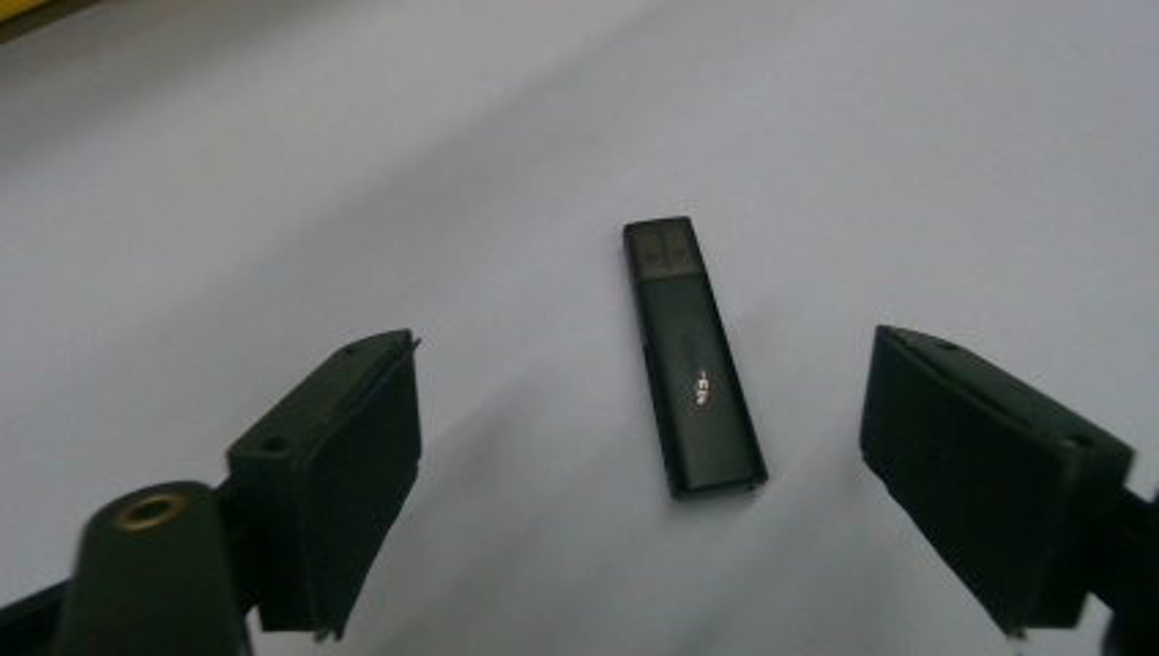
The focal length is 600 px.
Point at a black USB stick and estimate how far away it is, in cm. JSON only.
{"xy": [714, 460], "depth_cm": 11.2}
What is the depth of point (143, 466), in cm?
11.8
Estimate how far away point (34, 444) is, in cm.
12.0
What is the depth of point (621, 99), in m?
0.160
